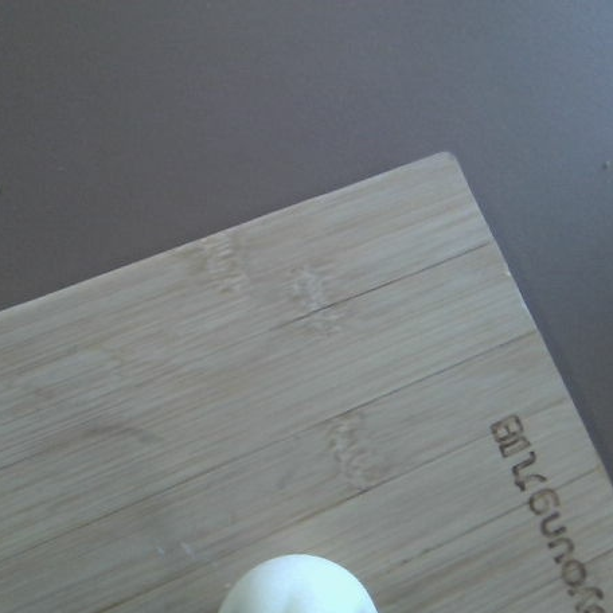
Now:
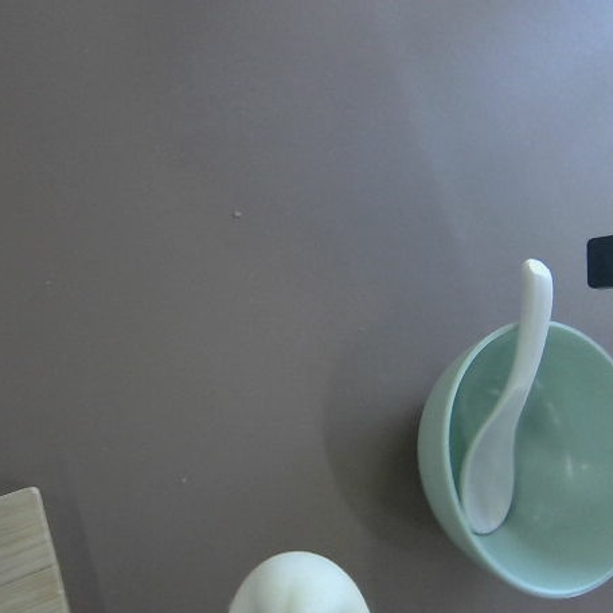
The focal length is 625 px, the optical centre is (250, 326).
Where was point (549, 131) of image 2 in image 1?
out of view
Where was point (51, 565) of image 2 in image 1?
[490, 241]
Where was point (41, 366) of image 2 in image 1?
[414, 16]
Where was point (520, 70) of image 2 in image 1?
out of view
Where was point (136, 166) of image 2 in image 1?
out of view
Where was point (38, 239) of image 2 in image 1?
out of view
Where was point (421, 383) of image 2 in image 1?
out of view
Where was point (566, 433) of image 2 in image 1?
out of view
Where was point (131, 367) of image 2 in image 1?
[523, 12]
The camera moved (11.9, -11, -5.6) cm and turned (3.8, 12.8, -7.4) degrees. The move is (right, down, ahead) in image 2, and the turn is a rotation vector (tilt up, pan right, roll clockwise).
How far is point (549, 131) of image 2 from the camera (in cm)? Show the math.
Same point in image 1: out of view, so can't triangulate
Depth ≈ 46.1 cm
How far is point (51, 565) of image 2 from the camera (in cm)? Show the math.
Same point in image 1: (490, 241)
Lens distortion: small
Without the rotation = (490, 241) rotated by (-3.8, -12.8, 7.4) degrees = (345, 308)
Shift in x = 345 - 51 = 294 px
Pixels from centre = 345 - 250 = 95 px
Depth = (focal length × move right - pixels from centre × move ahead) / shift = (625 × 11.9 - 95 × (-5.6)) / 294 = (7437.5 - (-532)) / 294 = 7969.5 / 294 = 27.1 cm
